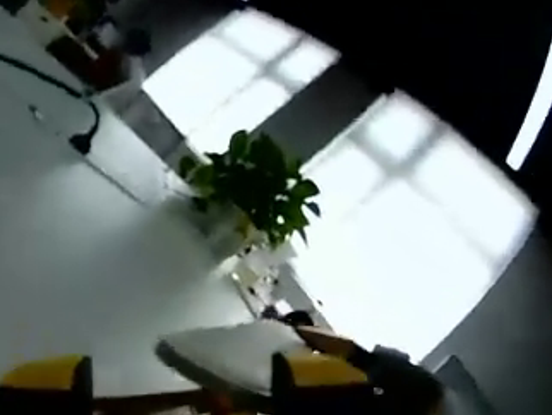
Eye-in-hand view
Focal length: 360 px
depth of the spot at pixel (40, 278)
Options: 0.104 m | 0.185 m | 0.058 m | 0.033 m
0.185 m
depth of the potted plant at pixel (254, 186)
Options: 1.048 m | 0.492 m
1.048 m
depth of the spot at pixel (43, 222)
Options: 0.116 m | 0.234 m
0.234 m
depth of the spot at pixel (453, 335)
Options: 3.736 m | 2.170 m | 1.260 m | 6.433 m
2.170 m
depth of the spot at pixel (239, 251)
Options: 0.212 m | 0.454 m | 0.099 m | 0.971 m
0.971 m
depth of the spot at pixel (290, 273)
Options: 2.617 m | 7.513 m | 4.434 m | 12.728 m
2.617 m
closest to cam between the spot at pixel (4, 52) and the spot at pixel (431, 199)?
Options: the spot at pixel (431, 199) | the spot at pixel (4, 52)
the spot at pixel (4, 52)
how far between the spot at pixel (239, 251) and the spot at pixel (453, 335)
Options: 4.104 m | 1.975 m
1.975 m
